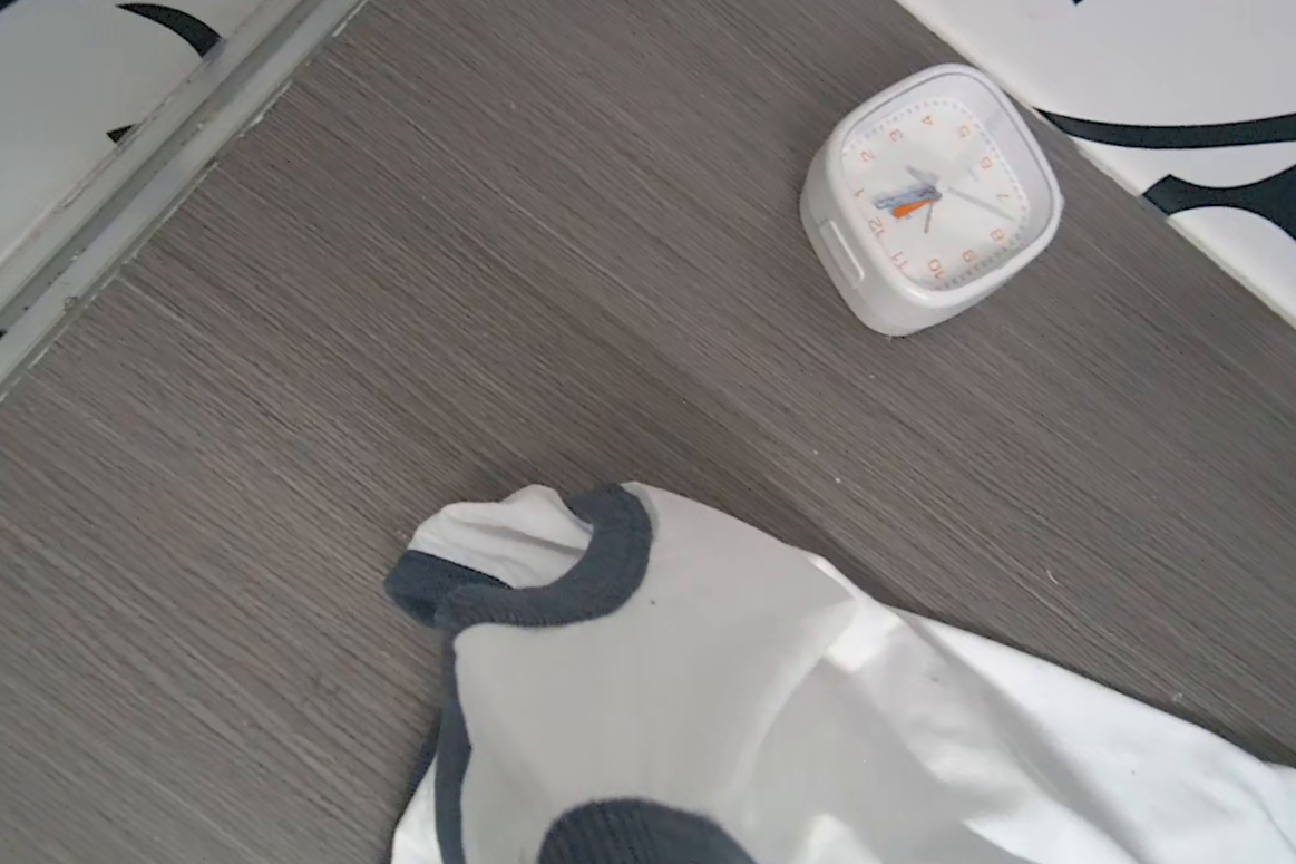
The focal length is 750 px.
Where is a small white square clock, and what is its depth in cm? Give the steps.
Position in the image: (933, 200)
Endpoints: (868, 102), (985, 295)
Apparent size = √((985 − 868)² + (295 − 102)²) = 226 px
Actual size ≈ 9.2 cm
Distance from the camera = focal length × actual size / apparent size = 750 × 9.2 / 226 = 30.5 cm
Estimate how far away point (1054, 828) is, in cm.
28.8
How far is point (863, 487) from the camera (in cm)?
33.3
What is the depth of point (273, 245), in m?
0.31
